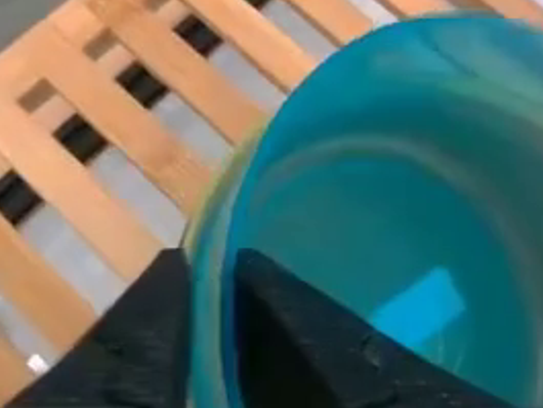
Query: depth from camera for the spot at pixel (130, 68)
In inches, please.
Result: 8.3 in or so.
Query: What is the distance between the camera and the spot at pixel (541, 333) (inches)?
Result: Around 6.7 in.
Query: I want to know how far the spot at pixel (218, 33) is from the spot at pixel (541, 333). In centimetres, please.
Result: Estimated: 13.0 cm.
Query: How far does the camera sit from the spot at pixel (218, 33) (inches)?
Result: Close to 8.8 in.
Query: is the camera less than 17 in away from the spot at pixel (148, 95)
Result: yes
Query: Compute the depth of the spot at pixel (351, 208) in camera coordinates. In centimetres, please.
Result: Somewhere near 15.7 cm.
